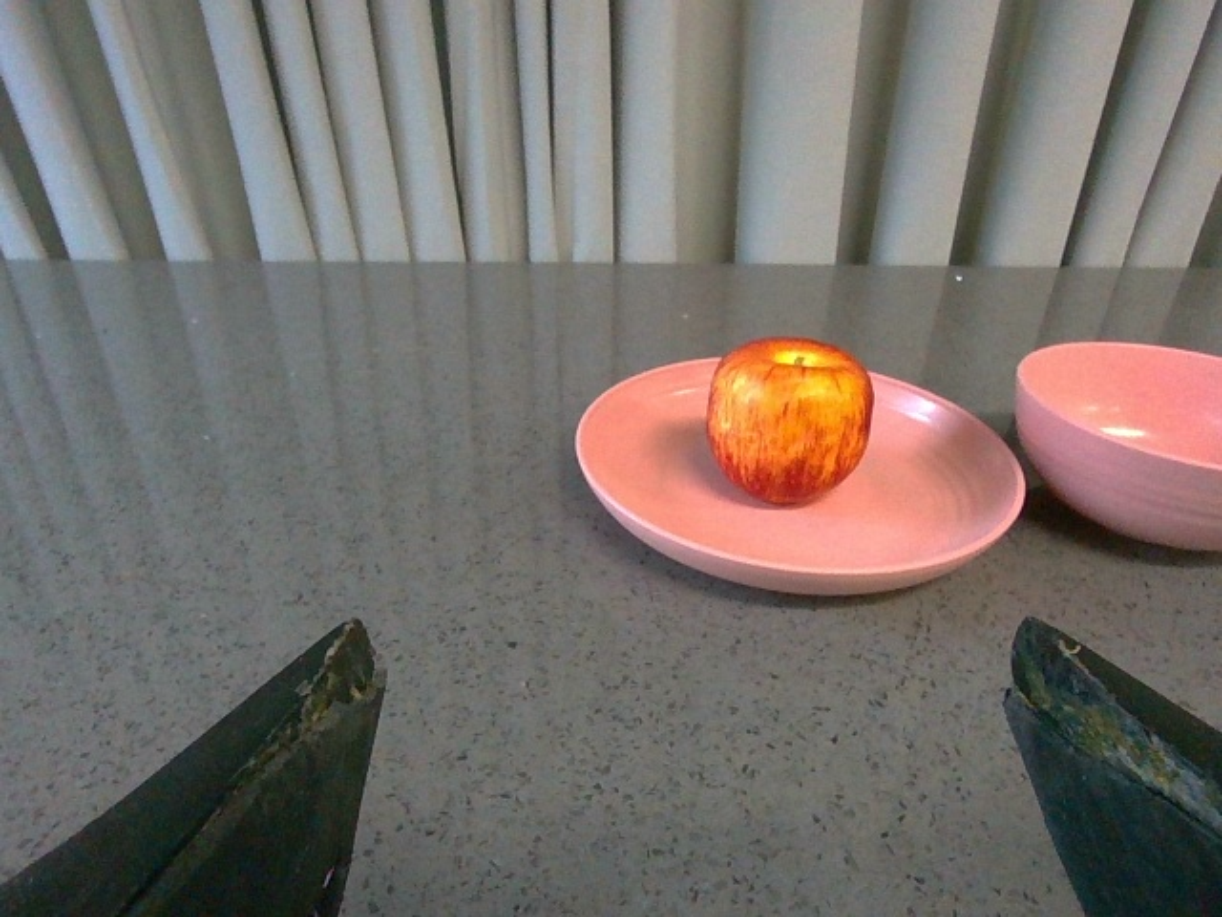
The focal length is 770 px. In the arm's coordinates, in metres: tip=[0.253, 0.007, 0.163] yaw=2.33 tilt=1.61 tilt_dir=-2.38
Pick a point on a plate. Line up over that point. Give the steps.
Plate: pixel (936, 491)
Going straight down, the gripper lands: below the image
Error right in the image: about 0.143 m
Error up in the image: about 0.224 m
Image right, in the arm's axes = (cos(yaw), sin(yaw)) = (cos(2.33), sin(2.33)) = (-0.688, 0.725)
Image up, in the arm's axes = (-sin(yaw), cos(yaw)) = (-0.725, -0.688)
Move = error right * image right + error up * image up = 0.143 * (-0.688, 0.725) + 0.224 * (-0.725, -0.688) = (-0.261, -0.050) m
Target = tip + move = (0.253, 0.007) + (-0.261, -0.050) = (-0.008, -0.043) m
Length of the move = sqrt((-0.261)^2 + (-0.050)^2) = 0.266 m
Lined up to begin with (within 0.02 m)? 0.266 >= 0.02, so no
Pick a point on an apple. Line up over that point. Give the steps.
Apple: pixel (791, 400)
Going straight down, the gripper lands: below the image
Error right in the image: about 0.064 m
Error up in the image: about 0.200 m
Image right, in the arm's axes = (cos(yaw), sin(yaw)) = (cos(2.33), sin(2.33)) = (-0.688, 0.725)
Image up, in the arm's axes = (-sin(yaw), cos(yaw)) = (-0.725, -0.688)
Move = error right * image right + error up * image up = 0.064 * (-0.688, 0.725) + 0.200 * (-0.725, -0.688) = (-0.189, -0.091) m
Target = tip + move = (0.253, 0.007) + (-0.189, -0.091) = (0.064, -0.084) m
Length of the move = sqrt((-0.189)^2 + (-0.091)^2) = 0.210 m
Lined up to begin with (within 0.02 m)? 0.210 >= 0.02, so no
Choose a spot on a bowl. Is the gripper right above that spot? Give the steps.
Bowl: pixel (1156, 409)
Going straight down, the gripper lands: below the image
Error right in the image: about 0.262 m
Error up in the image: about 0.262 m
Image right, in the arm's axes = (cos(yaw), sin(yaw)) = (cos(2.33), sin(2.33)) = (-0.688, 0.725)
Image up, in the arm's axes = (-sin(yaw), cos(yaw)) = (-0.725, -0.688)
Move = error right * image right + error up * image up = 0.262 * (-0.688, 0.725) + 0.262 * (-0.725, -0.688) = (-0.370, 0.010) m
Target = tip + move = (0.253, 0.007) + (-0.370, 0.010) = (-0.117, 0.017) m
Length of the move = sqrt((-0.370)^2 + 0.010^2) = 0.370 m
Lined up (within 0.02 m)? 0.370 >= 0.02, so no
